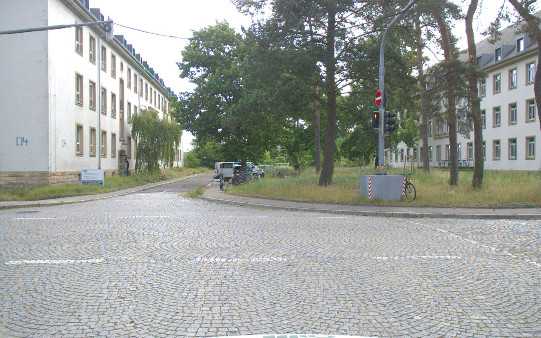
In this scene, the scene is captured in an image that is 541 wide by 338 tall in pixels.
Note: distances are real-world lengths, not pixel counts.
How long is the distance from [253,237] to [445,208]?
898cm

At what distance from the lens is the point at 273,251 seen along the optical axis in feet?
26.7

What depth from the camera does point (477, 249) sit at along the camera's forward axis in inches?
329

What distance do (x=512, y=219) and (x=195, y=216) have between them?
9.47 metres

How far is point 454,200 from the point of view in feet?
55.2

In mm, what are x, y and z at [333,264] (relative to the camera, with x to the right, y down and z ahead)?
(923, 1473, 7136)

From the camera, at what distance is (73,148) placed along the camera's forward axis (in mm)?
31596

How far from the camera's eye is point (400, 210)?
1543 cm

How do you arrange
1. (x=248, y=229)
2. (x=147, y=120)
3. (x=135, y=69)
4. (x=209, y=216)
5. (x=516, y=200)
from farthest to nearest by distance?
(x=135, y=69) > (x=147, y=120) > (x=516, y=200) > (x=209, y=216) > (x=248, y=229)

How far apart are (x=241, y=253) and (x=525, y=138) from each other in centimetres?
4568

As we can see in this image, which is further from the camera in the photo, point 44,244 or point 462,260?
point 44,244

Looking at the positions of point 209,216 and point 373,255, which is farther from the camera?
point 209,216

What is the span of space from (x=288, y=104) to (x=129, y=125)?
28142 mm

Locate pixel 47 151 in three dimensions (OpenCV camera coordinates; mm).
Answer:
(-13775, -819, 27558)

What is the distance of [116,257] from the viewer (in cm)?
774

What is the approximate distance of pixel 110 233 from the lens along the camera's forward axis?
10191 millimetres

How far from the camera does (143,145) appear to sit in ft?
154

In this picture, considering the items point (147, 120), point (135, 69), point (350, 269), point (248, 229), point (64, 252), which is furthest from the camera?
point (135, 69)

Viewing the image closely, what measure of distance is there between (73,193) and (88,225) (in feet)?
46.8

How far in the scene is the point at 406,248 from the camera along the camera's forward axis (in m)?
8.48

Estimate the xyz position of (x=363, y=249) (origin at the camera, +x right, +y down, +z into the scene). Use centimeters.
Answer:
(163, 146, 837)

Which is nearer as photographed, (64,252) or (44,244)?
(64,252)

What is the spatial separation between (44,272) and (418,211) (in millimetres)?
11649
